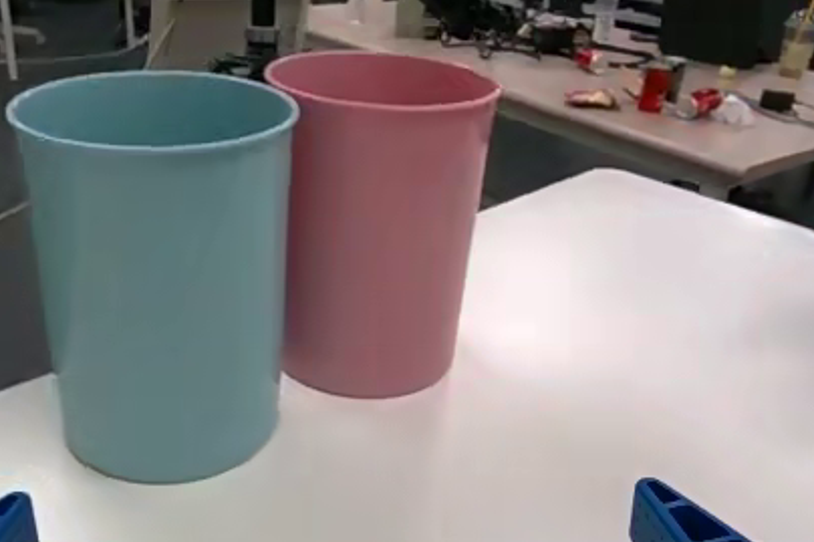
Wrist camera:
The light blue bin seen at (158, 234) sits 41 cm from the camera.
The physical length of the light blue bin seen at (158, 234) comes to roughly 27 cm.
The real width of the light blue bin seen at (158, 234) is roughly 14 cm.
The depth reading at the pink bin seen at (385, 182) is 50 cm.
